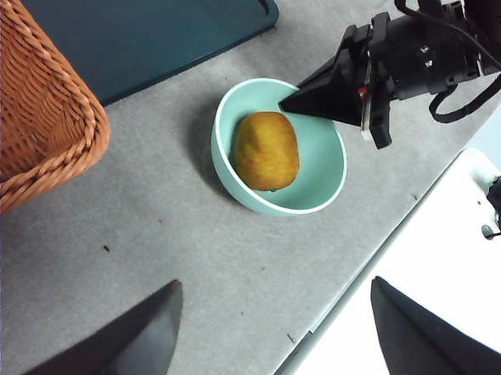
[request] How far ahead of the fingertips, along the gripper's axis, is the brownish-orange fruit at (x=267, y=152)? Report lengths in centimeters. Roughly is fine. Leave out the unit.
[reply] 20
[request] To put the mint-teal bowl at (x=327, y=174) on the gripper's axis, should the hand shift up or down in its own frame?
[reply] down
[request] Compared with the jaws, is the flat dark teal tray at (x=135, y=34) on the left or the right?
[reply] left
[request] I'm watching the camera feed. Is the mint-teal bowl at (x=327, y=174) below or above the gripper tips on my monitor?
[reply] above
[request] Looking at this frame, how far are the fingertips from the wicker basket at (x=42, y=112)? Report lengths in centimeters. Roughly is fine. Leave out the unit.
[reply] 23
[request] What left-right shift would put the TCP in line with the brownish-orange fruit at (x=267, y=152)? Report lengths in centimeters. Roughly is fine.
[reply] left 1
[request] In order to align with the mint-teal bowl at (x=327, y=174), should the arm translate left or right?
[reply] right
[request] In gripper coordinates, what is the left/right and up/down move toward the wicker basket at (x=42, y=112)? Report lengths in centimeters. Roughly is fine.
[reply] left 16, up 3
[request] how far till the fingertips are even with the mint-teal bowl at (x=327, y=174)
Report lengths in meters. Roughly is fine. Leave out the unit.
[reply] 0.22
